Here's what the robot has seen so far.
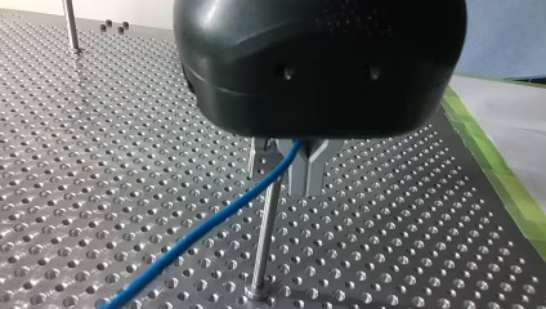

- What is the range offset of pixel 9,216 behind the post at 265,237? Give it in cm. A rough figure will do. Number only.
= 6
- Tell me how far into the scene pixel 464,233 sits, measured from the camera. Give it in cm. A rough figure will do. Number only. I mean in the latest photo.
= 36
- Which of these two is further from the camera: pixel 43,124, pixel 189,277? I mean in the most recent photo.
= pixel 43,124
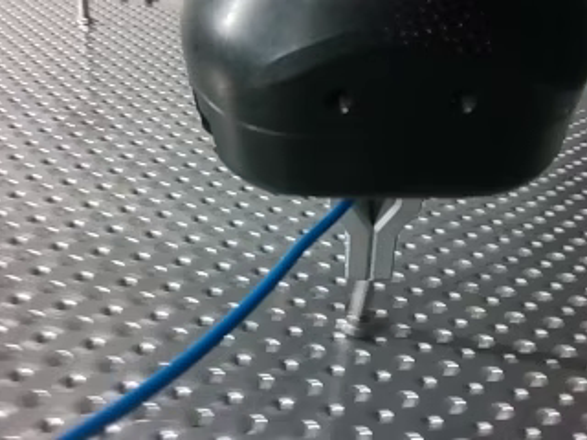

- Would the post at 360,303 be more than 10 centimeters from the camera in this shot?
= yep
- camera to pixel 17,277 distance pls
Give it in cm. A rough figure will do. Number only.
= 26
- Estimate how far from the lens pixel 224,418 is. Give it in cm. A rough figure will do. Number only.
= 21
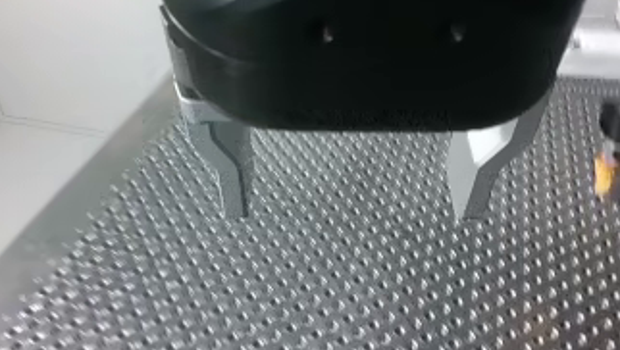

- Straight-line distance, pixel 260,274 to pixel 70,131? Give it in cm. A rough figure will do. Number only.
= 156
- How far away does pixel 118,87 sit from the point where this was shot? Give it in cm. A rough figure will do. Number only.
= 167
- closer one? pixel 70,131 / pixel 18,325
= pixel 18,325
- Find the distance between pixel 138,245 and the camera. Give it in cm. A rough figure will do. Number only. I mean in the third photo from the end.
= 30
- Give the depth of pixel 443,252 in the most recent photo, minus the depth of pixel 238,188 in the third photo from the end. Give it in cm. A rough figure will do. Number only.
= 14
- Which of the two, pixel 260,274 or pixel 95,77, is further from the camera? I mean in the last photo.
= pixel 95,77
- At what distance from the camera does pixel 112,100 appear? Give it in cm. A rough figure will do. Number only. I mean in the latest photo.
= 171
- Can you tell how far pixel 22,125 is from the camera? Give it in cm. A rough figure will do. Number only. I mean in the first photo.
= 41
